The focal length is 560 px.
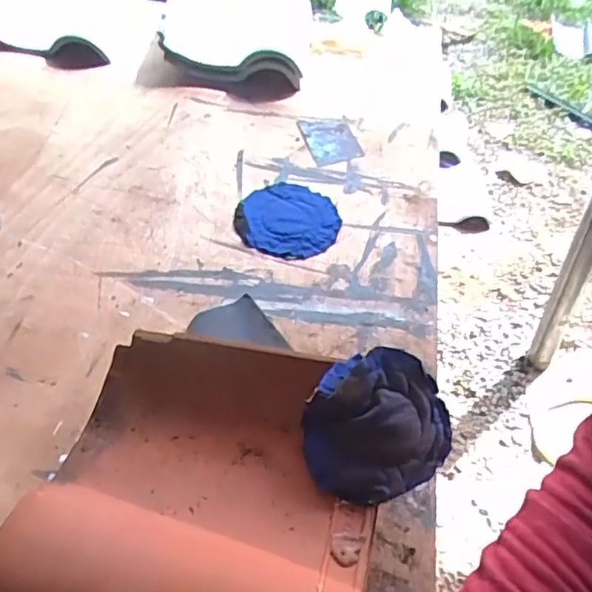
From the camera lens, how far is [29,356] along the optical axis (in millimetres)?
707

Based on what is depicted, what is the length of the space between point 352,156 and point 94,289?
0.509 m

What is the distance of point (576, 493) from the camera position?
298mm

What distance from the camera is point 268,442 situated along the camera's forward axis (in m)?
0.577

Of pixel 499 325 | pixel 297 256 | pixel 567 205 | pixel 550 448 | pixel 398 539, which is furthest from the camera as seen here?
pixel 567 205

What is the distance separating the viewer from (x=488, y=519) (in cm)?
132.6

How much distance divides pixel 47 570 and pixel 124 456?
0.130m

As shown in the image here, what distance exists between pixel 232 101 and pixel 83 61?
0.355 meters

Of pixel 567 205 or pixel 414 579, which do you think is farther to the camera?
pixel 567 205

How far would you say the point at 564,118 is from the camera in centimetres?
256.7

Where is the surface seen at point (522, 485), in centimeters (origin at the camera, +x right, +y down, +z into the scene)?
(56.7, 47.2, 138.8)

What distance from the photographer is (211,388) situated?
59.7cm

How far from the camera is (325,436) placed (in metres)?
0.548

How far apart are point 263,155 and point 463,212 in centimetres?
125.4

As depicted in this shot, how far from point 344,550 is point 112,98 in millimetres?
968

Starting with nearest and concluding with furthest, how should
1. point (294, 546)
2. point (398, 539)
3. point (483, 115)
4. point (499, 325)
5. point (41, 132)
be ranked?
point (294, 546)
point (398, 539)
point (41, 132)
point (499, 325)
point (483, 115)

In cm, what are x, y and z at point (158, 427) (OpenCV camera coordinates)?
(-14.7, 14.0, 59.3)

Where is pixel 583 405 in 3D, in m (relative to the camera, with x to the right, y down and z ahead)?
(0.786, 0.299, 1.519)

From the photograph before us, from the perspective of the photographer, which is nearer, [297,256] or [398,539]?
[398,539]

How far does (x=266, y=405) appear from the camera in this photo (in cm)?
58.7

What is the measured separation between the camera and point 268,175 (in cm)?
97.3

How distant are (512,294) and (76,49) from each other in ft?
4.724

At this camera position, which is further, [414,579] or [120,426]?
[120,426]
